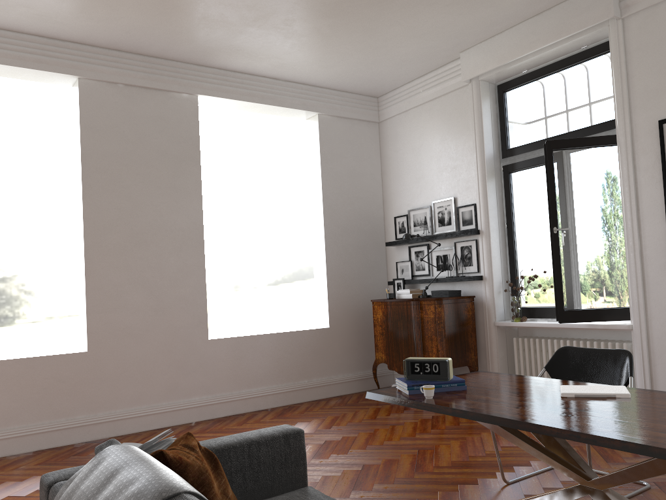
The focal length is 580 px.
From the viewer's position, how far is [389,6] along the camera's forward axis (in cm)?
552

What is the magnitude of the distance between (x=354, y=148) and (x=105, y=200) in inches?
132

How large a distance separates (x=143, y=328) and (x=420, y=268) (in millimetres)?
3439

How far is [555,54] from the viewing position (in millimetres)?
6017

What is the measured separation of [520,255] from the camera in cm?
653

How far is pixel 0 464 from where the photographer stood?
5.01m

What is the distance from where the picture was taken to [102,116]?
6036 millimetres

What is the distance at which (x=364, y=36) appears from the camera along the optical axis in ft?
20.2

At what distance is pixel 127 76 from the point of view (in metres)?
6.17

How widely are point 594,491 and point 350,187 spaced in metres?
5.52

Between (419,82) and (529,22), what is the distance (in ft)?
5.74

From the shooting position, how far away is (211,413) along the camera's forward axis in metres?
6.40

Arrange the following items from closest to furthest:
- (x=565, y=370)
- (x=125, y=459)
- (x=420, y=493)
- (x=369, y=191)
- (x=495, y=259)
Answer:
(x=125, y=459)
(x=420, y=493)
(x=565, y=370)
(x=495, y=259)
(x=369, y=191)

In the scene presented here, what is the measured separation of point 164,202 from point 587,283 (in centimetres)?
441

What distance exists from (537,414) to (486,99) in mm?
4821

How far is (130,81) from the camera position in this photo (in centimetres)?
619

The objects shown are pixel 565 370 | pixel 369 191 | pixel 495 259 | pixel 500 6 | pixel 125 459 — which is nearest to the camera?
pixel 125 459

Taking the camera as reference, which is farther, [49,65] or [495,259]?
[495,259]

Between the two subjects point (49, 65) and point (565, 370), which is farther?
point (49, 65)

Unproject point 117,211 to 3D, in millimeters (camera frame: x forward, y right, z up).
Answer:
(6036, -2247, 400)

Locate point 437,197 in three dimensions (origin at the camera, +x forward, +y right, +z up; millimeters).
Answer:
(7203, 1301, 647)

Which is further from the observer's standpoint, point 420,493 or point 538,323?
point 538,323

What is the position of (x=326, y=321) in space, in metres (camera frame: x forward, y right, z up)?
(7.44, -0.08, -0.93)
